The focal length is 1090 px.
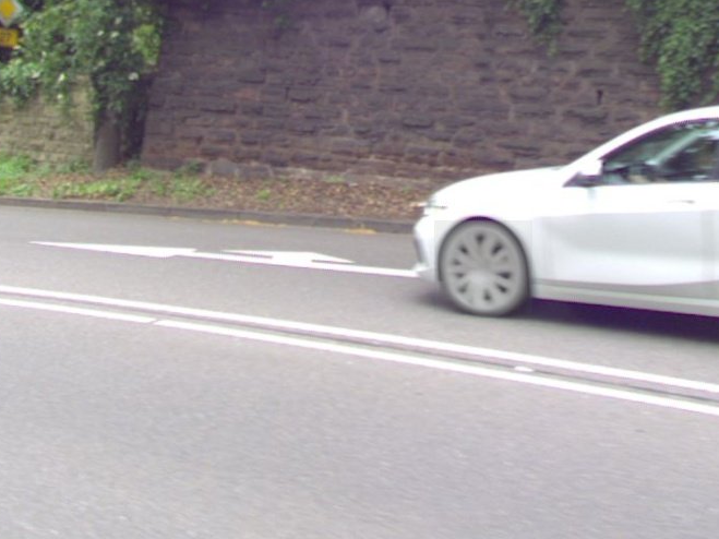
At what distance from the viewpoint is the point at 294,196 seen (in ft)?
44.3

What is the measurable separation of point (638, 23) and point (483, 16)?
1.96m

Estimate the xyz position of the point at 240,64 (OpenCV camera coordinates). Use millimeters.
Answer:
(-1640, -2722, 14700)

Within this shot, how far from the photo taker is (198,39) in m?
15.1

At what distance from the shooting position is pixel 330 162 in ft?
46.1

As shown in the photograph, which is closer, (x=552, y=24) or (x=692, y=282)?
(x=692, y=282)

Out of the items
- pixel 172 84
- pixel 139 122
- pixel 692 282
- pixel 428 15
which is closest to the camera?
pixel 692 282

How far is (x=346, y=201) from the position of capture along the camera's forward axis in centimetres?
1291

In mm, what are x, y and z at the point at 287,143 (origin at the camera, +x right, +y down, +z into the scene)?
(-963, -1623, 14368)

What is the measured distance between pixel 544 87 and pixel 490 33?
1.01m

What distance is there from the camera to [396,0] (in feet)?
44.4

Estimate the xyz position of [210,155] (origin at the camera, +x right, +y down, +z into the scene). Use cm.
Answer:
(-208, -154, 1503)

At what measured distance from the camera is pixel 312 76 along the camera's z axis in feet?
46.4

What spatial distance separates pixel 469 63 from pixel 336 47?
6.47 feet

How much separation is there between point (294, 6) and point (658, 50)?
5054mm

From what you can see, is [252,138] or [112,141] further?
[112,141]

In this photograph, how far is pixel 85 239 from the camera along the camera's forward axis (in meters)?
11.5

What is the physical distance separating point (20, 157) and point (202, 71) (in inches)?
171

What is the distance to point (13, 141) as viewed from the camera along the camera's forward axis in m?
17.9

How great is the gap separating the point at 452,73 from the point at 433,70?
0.98 feet

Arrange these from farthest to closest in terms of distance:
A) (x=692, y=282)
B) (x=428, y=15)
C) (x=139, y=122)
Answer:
(x=139, y=122)
(x=428, y=15)
(x=692, y=282)

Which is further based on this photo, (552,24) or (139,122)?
(139,122)

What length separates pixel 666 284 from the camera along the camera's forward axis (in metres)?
6.78
